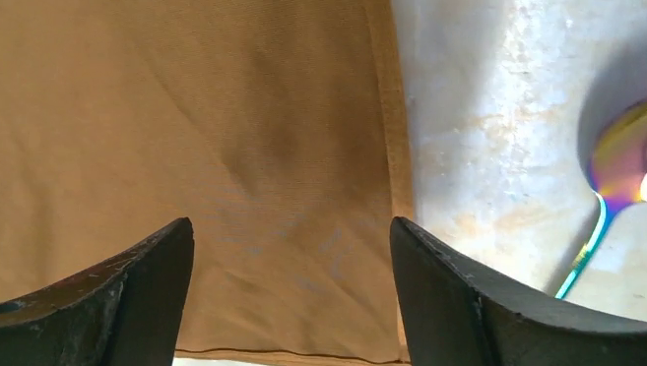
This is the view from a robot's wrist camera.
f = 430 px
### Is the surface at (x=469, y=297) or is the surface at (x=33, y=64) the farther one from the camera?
The surface at (x=33, y=64).

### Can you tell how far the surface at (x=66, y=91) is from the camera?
0.169 m.

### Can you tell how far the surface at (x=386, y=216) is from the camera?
0.170 m.

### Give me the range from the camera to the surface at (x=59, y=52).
0.160 m.

